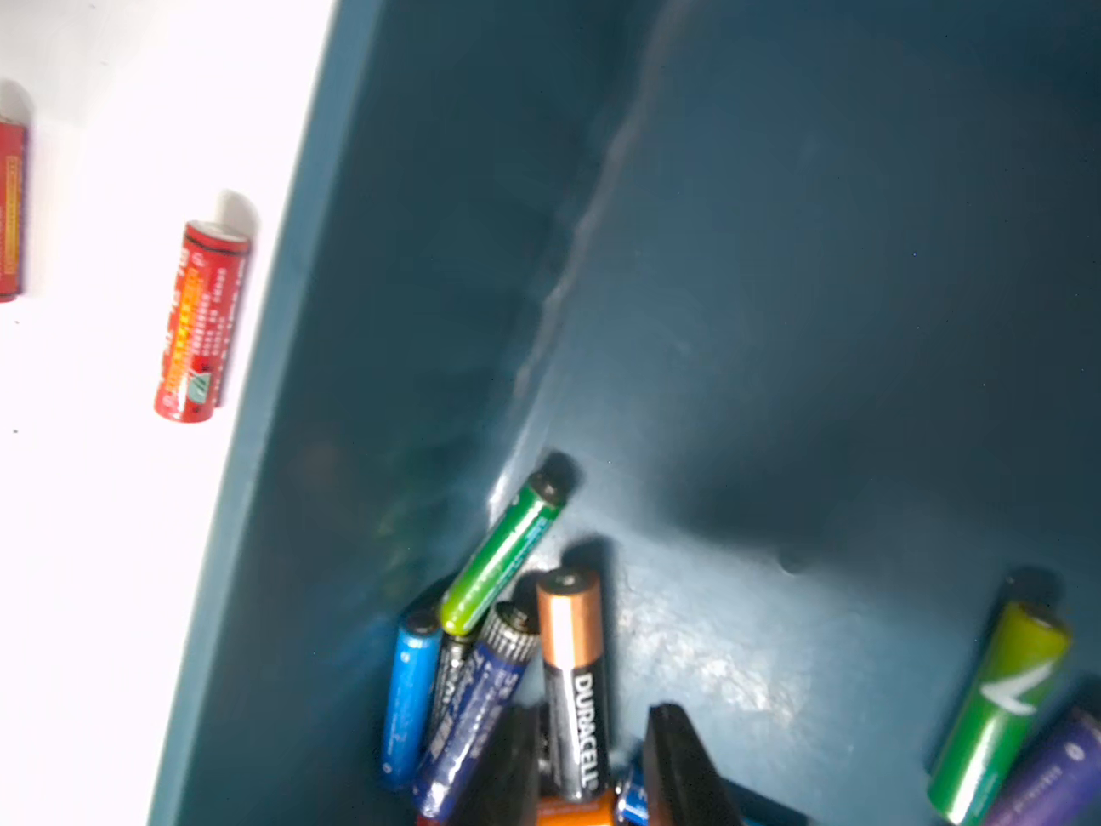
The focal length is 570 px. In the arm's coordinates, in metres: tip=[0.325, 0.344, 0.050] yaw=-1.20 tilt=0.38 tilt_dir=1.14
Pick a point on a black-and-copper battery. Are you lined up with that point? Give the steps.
Black-and-copper battery: pixel (568, 589)
Spot straight below the gripper: (624, 612)
Gap right in the picture ~ -0.011 m
Gap up in the picture ~ 0.008 m
Picture right, in the arm's axes = (cos(yaw), sin(yaw)) = (cos(-1.20), sin(-1.20)) = (0.362, -0.932)
Picture up, in the arm's axes = (-sin(yaw), cos(yaw)) = (0.932, 0.362)
Move = gap right * picture right + gap up * picture up = -0.011 * (0.362, -0.932) + 0.008 * (0.932, 0.362) = (0.003, 0.013) m
New position = tip + move = (0.325, 0.344) + (0.003, 0.013) = (0.328, 0.357) m
Distance to move = sqrt(0.003**2 + 0.013**2) = 0.013 m
Lined up (within 0.02 m)? 0.013 < 0.02, so yes
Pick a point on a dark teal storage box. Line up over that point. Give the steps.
Dark teal storage box: pixel (879, 219)
Spot straight below the gripper: (624, 612)
Gap right in the picture ~ 0.045 m
Gap up in the picture ~ 0.081 m
Picture right, in the arm's axes = (cos(yaw), sin(yaw)) = (cos(-1.20), sin(-1.20)) = (0.362, -0.932)
Picture up, in the arm's axes = (-sin(yaw), cos(yaw)) = (0.932, 0.362)
Move = gap right * picture right + gap up * picture up = 0.045 * (0.362, -0.932) + 0.081 * (0.932, 0.362) = (0.092, -0.013) m
New position = tip + move = (0.325, 0.344) + (0.092, -0.013) = (0.417, 0.331) m
Distance to move = sqrt(0.092**2 + (-0.013)**2) = 0.093 m
Lined up to begin with (within 0.02 m)? 0.093 >= 0.02, so no
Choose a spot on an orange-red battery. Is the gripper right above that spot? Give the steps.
Orange-red battery: pixel (216, 248)
Spot straight below the gripper: (624, 612)
Gap right in the picture ~ -0.101 m
Gap up in the picture ~ 0.077 m
Picture right, in the arm's axes = (cos(yaw), sin(yaw)) = (cos(-1.20), sin(-1.20)) = (0.362, -0.932)
Picture up, in the arm's axes = (-sin(yaw), cos(yaw)) = (0.932, 0.362)
Move = gap right * picture right + gap up * picture up = -0.101 * (0.362, -0.932) + 0.077 * (0.932, 0.362) = (0.035, 0.122) m
New position = tip + move = (0.325, 0.344) + (0.035, 0.122) = (0.360, 0.466) m
Distance to move = sqrt(0.035**2 + 0.122**2) = 0.127 m
Lined up (within 0.02 m)? 0.127 >= 0.02, so no
